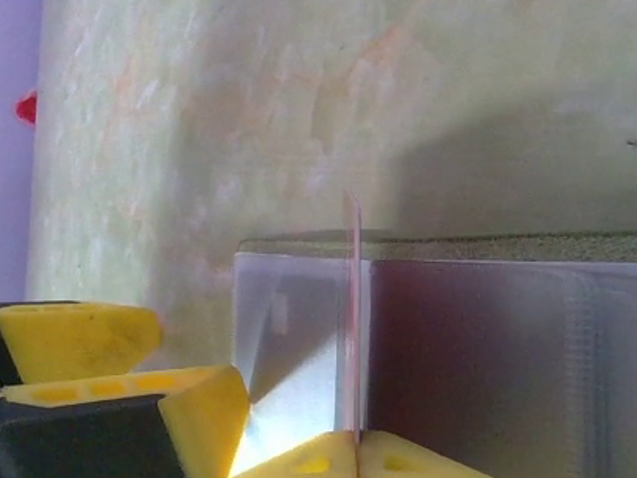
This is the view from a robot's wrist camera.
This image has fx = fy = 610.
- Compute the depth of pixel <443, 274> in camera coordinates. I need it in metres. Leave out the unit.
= 0.126
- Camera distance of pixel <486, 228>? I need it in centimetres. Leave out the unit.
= 11.9
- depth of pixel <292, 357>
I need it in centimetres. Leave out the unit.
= 17.3
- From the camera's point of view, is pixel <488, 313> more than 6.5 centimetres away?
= Yes
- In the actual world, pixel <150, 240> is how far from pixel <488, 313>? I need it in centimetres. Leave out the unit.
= 19.8
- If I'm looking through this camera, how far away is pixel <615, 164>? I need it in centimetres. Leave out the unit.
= 9.7
